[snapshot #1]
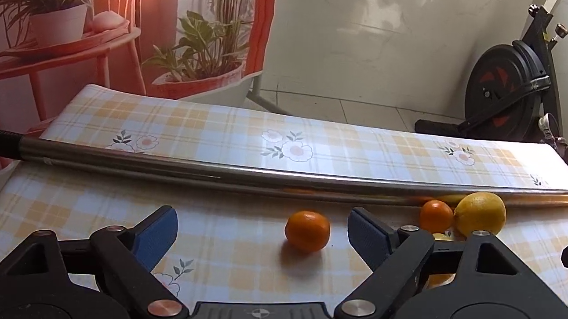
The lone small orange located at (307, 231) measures 40mm across.
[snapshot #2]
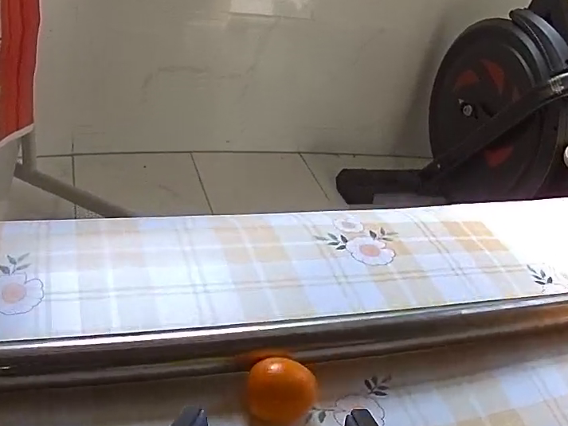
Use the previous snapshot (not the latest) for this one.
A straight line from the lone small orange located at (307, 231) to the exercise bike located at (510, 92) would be 1200mm long.
